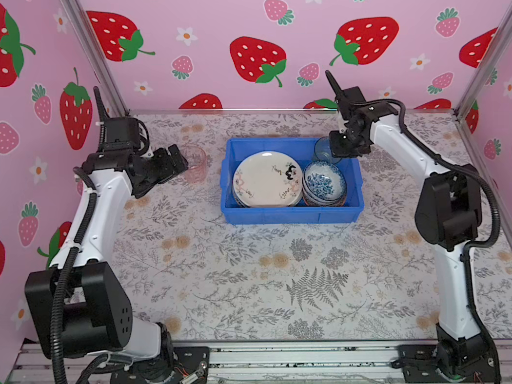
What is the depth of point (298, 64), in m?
1.148
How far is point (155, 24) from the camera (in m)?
1.023
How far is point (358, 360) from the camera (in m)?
0.773
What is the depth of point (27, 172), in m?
0.808
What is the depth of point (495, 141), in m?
1.101
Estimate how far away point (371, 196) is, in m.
1.028
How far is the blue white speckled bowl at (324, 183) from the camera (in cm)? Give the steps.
Edge pixels: (301, 183), (346, 183)
Physical size ~ 12.1 cm
Size in pixels = 346 - 301 = 45 px
Focal length ~ 360 px
Distance from the camera = focal length * physical size / size in pixels = 360 * 12.1 / 45 = 96.8 cm
